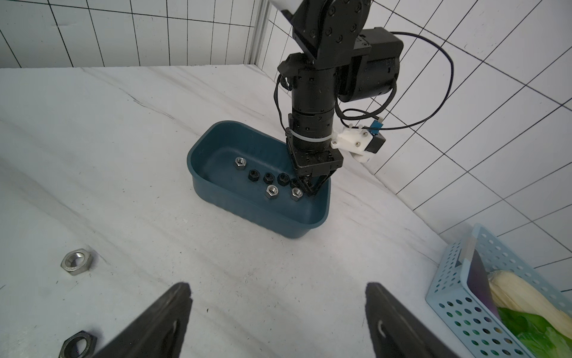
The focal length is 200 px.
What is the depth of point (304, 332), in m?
0.273
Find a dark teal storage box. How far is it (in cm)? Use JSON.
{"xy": [221, 175], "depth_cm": 39.3}
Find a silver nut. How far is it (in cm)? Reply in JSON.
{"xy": [76, 262], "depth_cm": 24.2}
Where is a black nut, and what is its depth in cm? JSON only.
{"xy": [253, 173], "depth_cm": 41.5}
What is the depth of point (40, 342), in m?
0.197
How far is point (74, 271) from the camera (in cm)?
22.9
